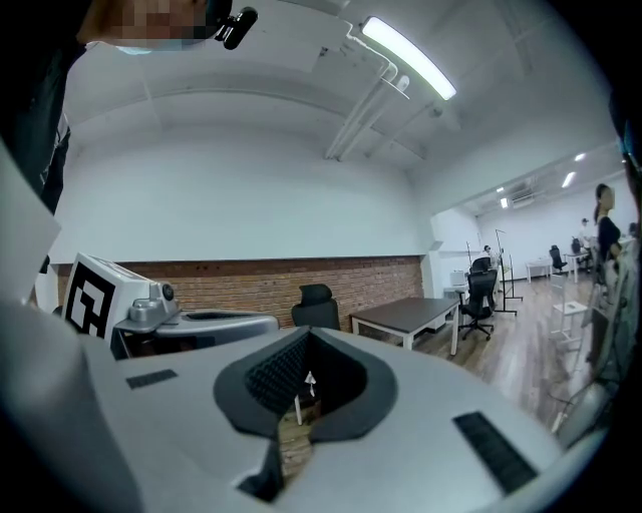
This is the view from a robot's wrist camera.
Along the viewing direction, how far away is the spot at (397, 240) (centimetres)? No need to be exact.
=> 200 cm
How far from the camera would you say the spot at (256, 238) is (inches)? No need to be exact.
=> 51 in
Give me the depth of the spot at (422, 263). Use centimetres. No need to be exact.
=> 230 cm
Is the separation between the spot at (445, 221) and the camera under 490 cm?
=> Yes
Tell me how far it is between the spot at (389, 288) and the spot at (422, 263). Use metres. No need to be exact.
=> 0.95 m
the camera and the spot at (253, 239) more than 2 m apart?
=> No
